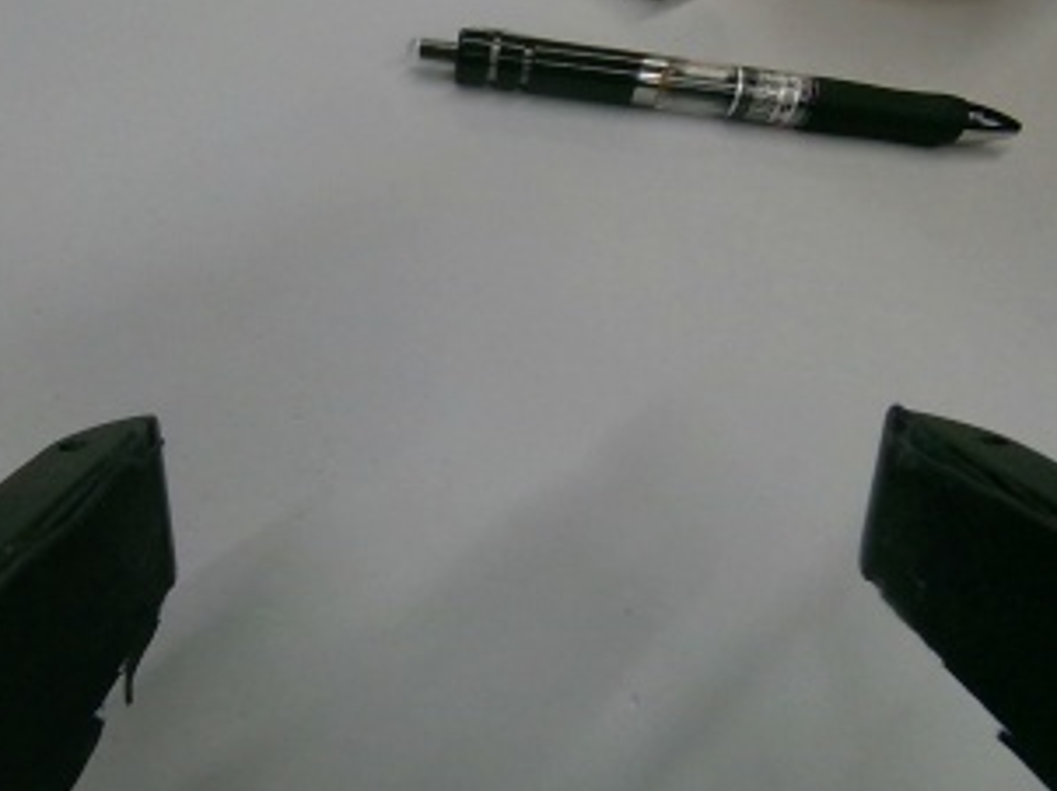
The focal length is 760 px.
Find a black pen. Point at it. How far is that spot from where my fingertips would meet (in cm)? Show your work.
Where the fingertips would meet: pixel (502, 449), depth: about 11.4 cm
Black pen: pixel (719, 89), depth: about 18.2 cm
Forward = object depth - fingertip depth = 18.2 - 11.4 = 6.8 cm
Right of the fingertips: about 5.8 cm
Down from the fingertips: about -8.2 cm
Total distance = sqrt(forward^2 + right^2 + down^2) = sqrt(6.8^2 + 5.8^2 + (-8.2)^2) = 12.1 cm
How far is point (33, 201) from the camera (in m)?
0.154
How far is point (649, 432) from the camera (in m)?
0.139
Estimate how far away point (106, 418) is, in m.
0.131
